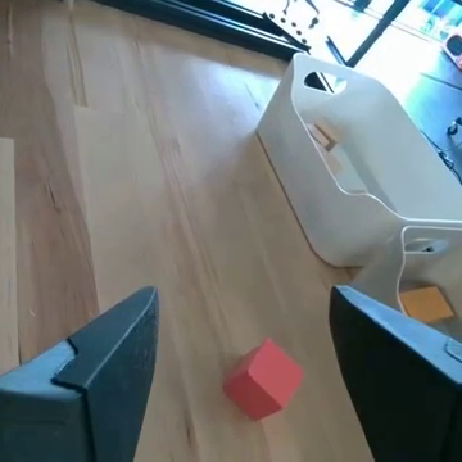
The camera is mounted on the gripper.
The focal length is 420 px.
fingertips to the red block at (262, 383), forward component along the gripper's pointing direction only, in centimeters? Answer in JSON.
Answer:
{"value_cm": 9.1}
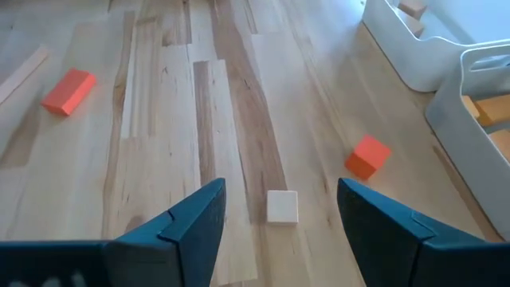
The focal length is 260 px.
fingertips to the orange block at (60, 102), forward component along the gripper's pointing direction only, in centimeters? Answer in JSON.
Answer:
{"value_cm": 20.1}
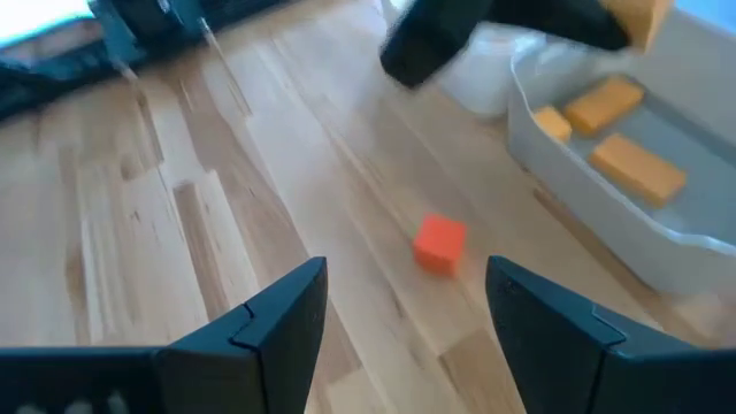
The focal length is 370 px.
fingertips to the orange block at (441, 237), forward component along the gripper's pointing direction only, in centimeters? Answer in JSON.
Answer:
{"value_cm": 13.9}
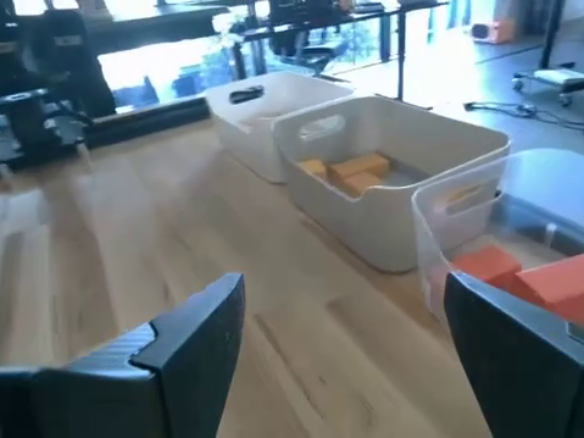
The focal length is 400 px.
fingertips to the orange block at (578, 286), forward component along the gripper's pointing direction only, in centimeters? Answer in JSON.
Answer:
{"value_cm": 11.3}
